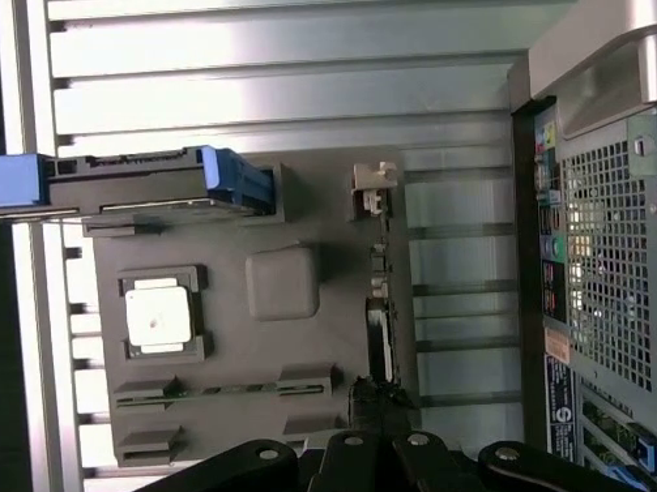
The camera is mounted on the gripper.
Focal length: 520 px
Let me know the depth of the spot at pixel (213, 274). Reply in plain English. -> Depth: 14.1 in.
in the picture how much farther away the spot at pixel (321, 209) is than the spot at pixel (585, 191)
Reply in plain English. -> 3.4 in farther.
Find which of the spot at pixel (255, 248) and the spot at pixel (11, 222) lies farther from the camera. Reply in plain English. -> the spot at pixel (255, 248)
